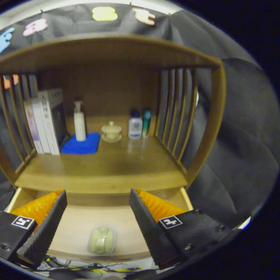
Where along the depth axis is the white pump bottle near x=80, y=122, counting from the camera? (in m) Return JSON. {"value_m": 0.447}
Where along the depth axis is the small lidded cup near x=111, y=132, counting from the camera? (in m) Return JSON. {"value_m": 0.475}
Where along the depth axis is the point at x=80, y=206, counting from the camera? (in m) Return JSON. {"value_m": 0.316}
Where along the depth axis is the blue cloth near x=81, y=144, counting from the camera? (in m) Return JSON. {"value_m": 0.423}
